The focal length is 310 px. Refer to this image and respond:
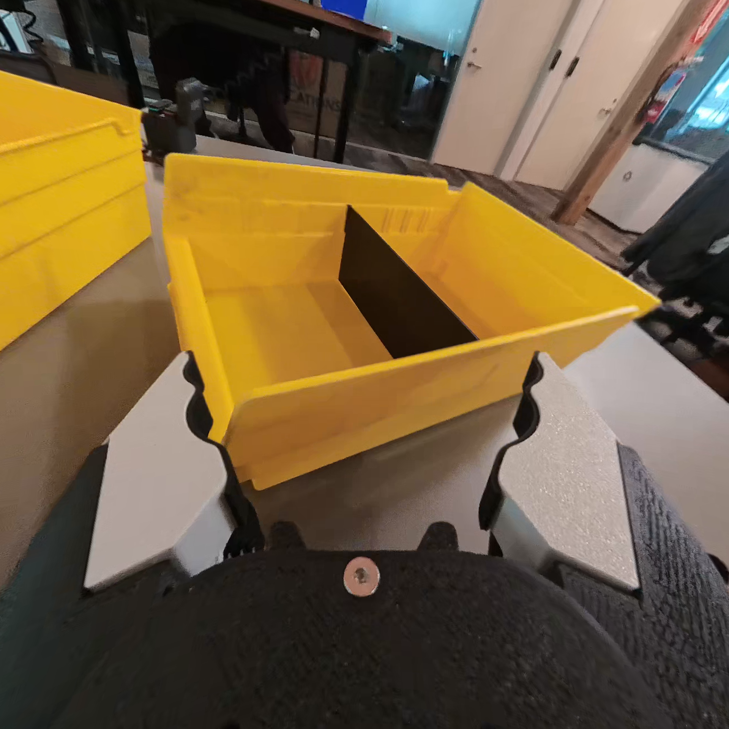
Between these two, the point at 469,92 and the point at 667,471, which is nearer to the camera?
the point at 667,471

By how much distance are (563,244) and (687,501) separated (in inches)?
8.65

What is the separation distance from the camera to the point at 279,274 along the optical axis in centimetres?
28.5

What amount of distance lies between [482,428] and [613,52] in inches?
203.99

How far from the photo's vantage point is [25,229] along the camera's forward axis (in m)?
0.181

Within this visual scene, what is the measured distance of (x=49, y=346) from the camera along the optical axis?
20.3 cm

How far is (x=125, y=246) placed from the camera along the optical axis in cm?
27.5

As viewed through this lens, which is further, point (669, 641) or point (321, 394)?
point (321, 394)

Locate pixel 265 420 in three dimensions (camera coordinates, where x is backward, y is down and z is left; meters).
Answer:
(-0.109, 0.020, 0.036)

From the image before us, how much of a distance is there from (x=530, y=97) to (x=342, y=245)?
465.8cm

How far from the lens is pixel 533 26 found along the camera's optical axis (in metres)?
2.995

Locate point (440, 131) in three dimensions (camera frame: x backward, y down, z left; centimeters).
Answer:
(-342.5, -261.3, -85.3)

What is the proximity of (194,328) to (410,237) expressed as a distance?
24.2 cm

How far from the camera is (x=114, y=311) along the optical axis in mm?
235

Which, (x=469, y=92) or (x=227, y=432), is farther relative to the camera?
(x=469, y=92)

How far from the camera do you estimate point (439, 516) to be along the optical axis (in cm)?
18.4

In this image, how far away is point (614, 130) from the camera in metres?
2.615

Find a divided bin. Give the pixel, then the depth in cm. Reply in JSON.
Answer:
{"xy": [355, 418], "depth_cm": 14.2}
